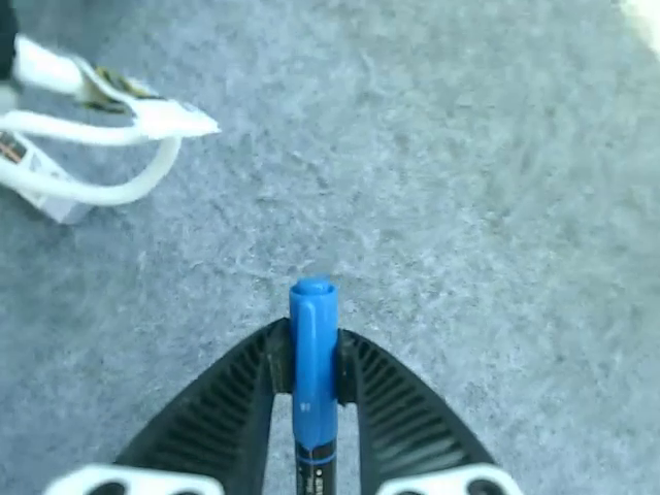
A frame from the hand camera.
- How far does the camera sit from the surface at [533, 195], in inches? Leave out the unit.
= 8.0
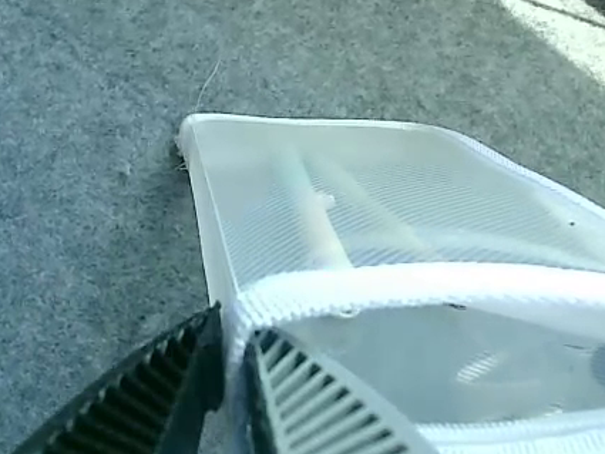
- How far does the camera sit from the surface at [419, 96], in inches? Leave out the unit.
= 13.5
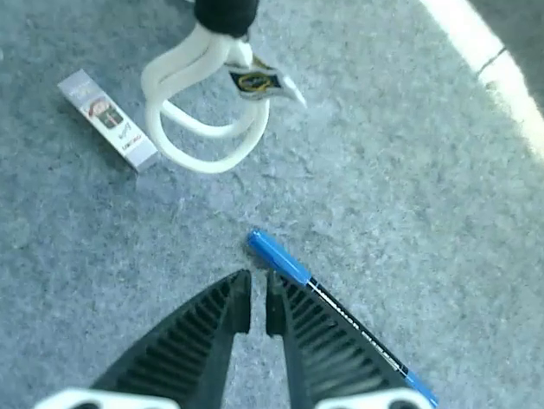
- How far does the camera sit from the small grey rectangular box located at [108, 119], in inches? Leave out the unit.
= 8.0
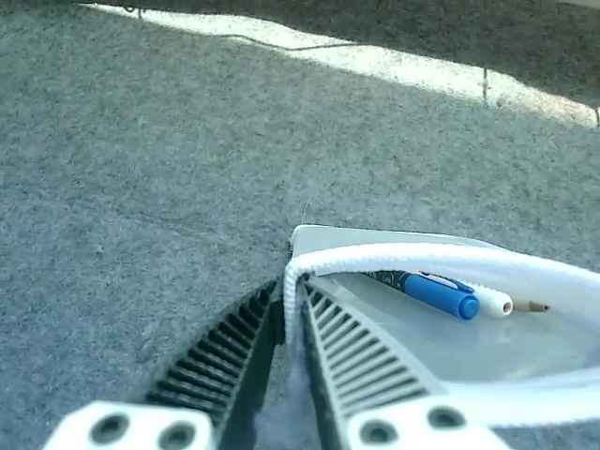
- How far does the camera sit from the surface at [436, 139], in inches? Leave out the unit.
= 13.5
